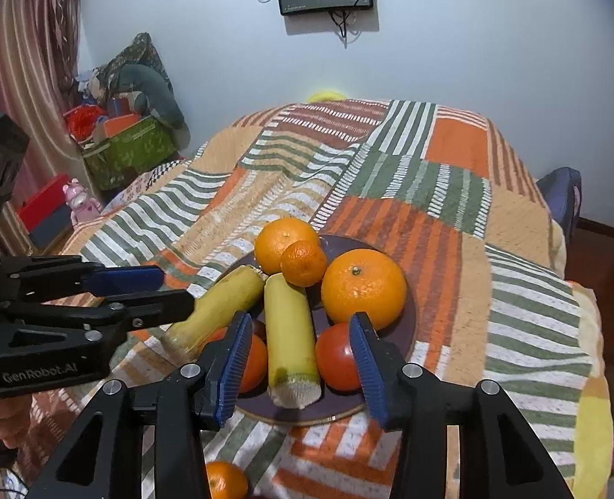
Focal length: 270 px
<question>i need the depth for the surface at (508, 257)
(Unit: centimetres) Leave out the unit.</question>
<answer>27.1</answer>
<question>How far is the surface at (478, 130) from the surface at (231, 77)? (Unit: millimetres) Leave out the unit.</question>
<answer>1231</answer>
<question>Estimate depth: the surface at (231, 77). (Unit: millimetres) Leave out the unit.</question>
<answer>1164</answer>
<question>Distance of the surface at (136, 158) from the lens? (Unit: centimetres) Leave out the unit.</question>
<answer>121.1</answer>
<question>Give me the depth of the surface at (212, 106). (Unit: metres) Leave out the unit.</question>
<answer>1.310</answer>
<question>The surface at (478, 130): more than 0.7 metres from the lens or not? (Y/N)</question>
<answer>N</answer>
